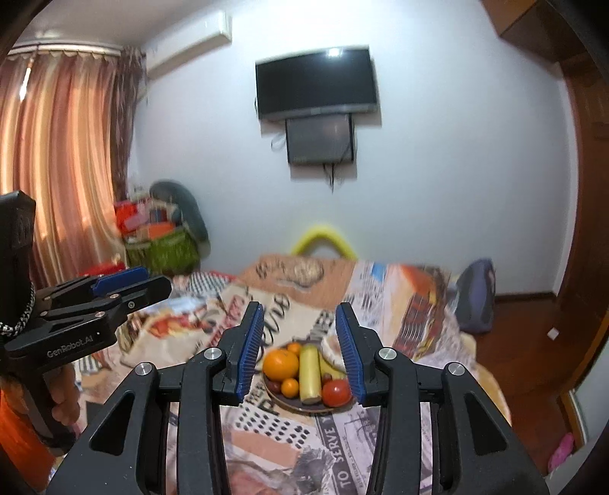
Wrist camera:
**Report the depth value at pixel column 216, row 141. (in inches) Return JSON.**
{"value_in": 58.0}

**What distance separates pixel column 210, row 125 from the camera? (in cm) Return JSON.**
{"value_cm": 144.1}

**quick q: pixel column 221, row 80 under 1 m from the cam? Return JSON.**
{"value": false}

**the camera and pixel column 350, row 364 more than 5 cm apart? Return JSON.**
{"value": true}

